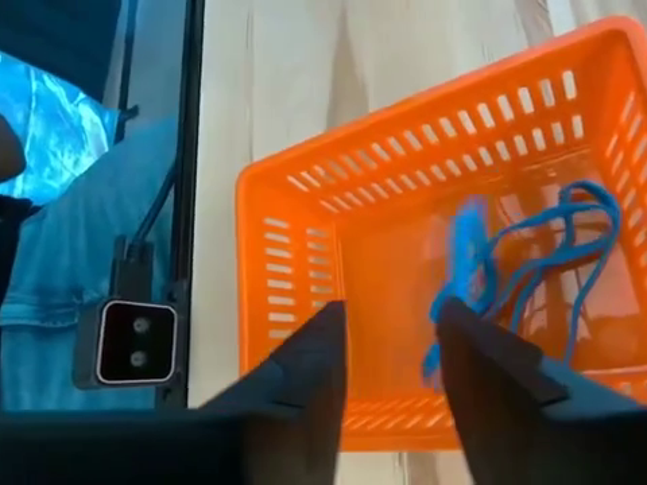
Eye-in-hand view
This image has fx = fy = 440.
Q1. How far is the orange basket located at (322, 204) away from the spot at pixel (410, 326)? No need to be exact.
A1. About 3 inches.

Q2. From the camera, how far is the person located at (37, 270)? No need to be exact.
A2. About 19 inches from the camera.

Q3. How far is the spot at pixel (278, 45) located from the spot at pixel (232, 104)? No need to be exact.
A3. Just about 2 inches.

